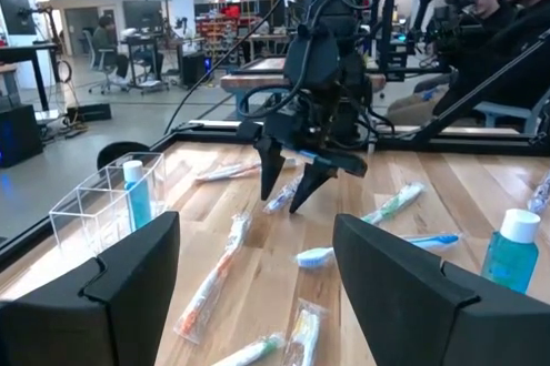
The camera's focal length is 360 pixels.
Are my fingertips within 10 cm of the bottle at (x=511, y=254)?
no
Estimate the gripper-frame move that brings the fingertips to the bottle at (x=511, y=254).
right by 20.8 cm, down by 9.8 cm, forward by 14.2 cm
